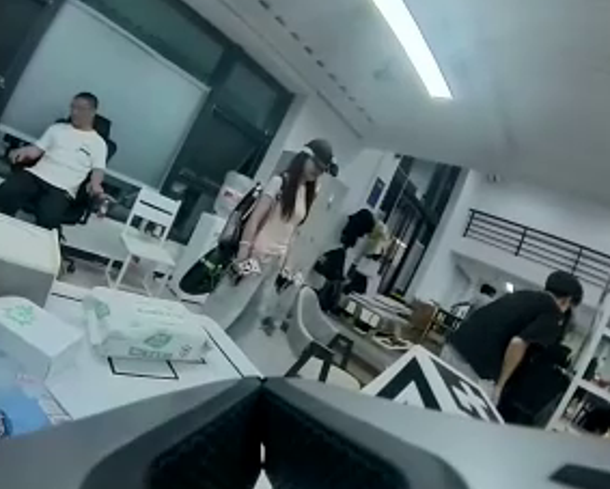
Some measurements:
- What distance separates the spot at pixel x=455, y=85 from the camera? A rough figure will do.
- 2.7 metres
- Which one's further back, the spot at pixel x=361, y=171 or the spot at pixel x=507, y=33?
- the spot at pixel x=361, y=171
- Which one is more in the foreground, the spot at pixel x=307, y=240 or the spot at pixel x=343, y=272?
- the spot at pixel x=307, y=240
